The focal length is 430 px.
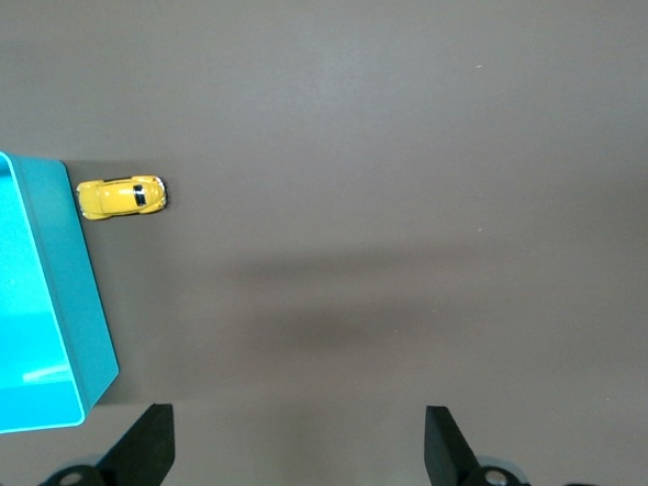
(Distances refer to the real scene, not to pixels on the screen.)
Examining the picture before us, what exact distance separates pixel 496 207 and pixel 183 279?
41.6cm

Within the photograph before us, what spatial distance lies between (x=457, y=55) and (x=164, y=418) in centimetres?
49.8

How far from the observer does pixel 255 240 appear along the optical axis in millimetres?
553

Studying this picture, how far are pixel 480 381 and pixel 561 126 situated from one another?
347 millimetres

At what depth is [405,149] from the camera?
0.522 m

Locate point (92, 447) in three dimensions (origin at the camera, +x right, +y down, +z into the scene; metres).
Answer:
(-0.346, 0.306, 0.628)

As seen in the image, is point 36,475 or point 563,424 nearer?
point 563,424

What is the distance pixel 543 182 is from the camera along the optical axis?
1.717 ft

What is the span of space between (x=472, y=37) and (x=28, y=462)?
857mm

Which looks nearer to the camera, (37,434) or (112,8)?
(112,8)

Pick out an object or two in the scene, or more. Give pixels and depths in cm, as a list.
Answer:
- bin (75, 296): 51.9 cm

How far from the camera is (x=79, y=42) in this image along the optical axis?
1.674 feet

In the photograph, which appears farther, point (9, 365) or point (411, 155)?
point (9, 365)

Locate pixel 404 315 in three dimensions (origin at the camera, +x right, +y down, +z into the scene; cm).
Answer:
(10.8, 9.7, 56.6)

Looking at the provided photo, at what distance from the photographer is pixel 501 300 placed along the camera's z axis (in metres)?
0.557

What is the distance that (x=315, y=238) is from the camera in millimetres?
549

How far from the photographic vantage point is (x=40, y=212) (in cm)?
47.6

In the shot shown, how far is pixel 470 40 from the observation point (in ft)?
1.618
